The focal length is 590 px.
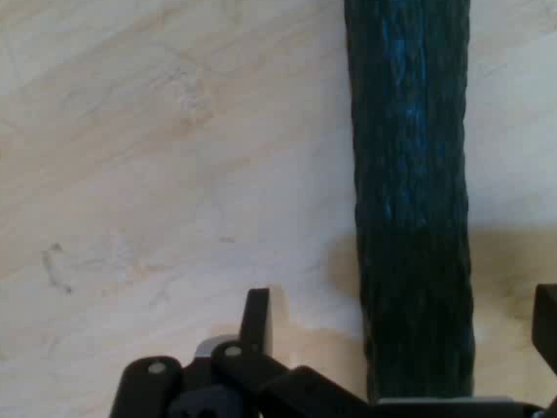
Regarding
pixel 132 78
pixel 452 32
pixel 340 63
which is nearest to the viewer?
pixel 452 32

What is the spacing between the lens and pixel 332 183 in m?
0.22

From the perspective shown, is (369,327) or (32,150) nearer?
(369,327)

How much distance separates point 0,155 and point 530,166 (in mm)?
215

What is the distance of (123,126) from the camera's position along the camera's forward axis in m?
0.24

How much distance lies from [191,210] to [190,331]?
0.05 meters

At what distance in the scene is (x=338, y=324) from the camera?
219mm

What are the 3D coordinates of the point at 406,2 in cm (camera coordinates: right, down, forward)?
(4.0, -6.5, 18.4)

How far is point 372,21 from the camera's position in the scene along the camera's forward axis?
0.19m

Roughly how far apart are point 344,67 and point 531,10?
6.5 centimetres

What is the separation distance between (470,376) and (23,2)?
0.23 meters

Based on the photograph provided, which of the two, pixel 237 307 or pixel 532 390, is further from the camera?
pixel 237 307

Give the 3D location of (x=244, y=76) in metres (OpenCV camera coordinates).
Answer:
(-0.013, -0.051, 0.228)

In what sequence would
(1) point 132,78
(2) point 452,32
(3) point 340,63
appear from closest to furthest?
1. (2) point 452,32
2. (3) point 340,63
3. (1) point 132,78

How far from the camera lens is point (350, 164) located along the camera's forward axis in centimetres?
21.7

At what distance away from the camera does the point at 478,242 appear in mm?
204

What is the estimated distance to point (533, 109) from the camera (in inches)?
7.81

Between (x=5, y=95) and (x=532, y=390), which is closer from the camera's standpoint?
(x=532, y=390)

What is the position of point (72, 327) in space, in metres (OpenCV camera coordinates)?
(-0.087, 0.050, 0.252)

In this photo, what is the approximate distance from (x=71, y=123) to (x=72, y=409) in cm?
12.0

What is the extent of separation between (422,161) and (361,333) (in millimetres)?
70

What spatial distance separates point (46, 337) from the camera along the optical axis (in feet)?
0.84

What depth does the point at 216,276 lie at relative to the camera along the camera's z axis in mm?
233
